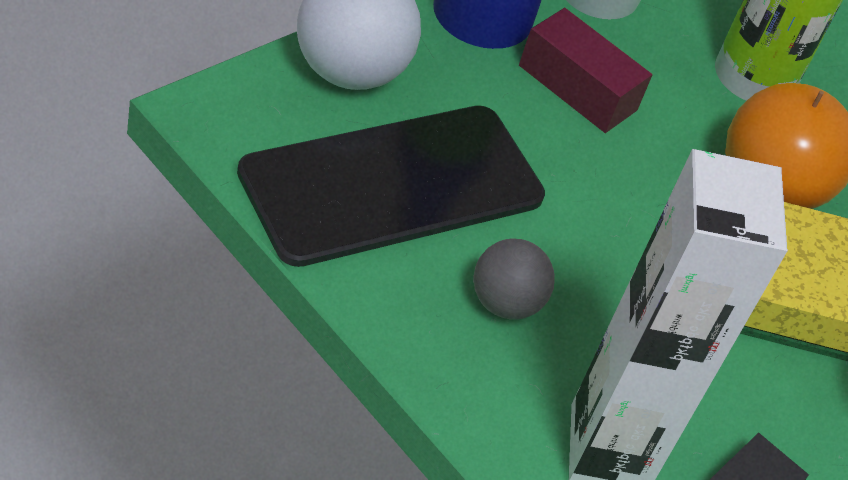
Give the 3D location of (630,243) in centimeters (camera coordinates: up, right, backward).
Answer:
(-0.2, 10.9, -85.6)

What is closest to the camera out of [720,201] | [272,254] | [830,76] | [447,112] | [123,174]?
[720,201]

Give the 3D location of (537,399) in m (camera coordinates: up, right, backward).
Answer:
(-0.076, 0.054, -0.779)

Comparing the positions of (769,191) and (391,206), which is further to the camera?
(391,206)

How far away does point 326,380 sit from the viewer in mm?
1683

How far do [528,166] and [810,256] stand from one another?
0.15 m

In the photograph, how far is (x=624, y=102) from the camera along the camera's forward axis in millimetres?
894

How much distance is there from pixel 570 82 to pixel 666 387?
10.32 inches

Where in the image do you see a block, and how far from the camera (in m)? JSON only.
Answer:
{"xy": [585, 69], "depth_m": 0.891}

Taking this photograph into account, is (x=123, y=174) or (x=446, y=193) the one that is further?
(x=123, y=174)

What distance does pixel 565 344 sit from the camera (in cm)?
80.4

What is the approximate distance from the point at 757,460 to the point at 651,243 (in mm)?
142

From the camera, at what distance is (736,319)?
651 millimetres

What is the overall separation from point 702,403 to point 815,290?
84mm

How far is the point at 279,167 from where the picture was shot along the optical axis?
2.723 feet

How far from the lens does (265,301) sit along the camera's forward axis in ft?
5.68

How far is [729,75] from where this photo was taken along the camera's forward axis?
945 millimetres

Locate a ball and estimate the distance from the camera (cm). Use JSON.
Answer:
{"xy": [514, 279], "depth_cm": 77.8}

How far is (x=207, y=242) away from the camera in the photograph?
1.77 metres
